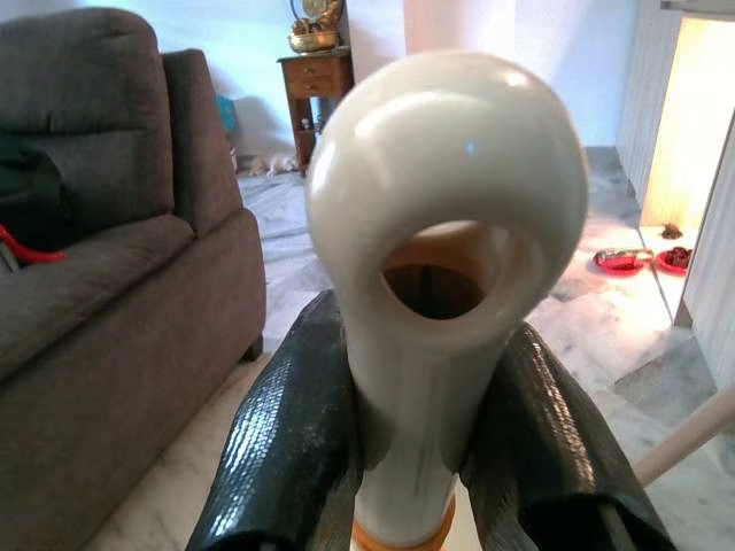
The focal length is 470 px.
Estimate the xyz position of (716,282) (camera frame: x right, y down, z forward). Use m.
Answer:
(0.789, 0.024, 1.065)

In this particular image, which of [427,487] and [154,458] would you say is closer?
[427,487]

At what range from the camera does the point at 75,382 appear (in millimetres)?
812

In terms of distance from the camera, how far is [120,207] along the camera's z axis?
0.90 m

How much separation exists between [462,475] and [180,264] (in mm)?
934

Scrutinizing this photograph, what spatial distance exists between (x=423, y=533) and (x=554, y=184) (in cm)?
7.8

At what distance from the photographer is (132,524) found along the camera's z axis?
0.93 metres

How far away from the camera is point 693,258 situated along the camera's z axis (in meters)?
1.21

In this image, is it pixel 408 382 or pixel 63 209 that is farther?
pixel 63 209

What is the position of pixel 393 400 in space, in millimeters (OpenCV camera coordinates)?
(3, 18, 65)

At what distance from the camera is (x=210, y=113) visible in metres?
1.01

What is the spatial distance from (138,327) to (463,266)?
3.014 ft

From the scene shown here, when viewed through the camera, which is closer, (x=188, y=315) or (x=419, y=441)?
(x=419, y=441)

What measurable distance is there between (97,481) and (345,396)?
97.5cm

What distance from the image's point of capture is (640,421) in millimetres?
1018

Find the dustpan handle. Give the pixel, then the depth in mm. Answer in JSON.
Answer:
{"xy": [442, 263], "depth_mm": 62}

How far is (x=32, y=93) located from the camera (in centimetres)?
87.5

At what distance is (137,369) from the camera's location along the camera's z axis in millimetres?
869
